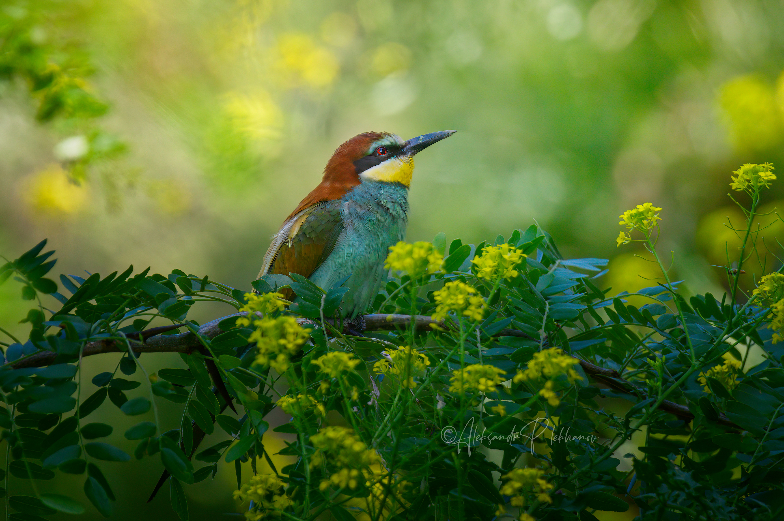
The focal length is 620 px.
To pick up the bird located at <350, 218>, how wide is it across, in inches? My estimate is 2.7 in.
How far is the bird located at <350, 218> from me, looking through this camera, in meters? Estimated at 0.428 m.
